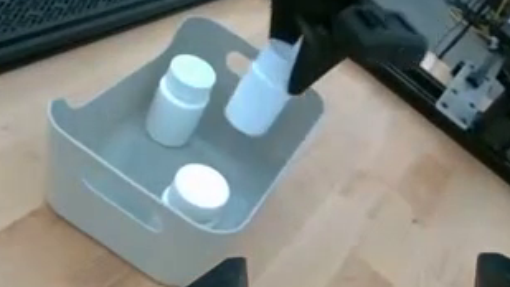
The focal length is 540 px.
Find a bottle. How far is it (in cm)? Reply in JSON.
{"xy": [185, 84], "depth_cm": 39.8}
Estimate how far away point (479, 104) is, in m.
0.707
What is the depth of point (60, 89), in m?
0.429
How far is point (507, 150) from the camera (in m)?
0.685
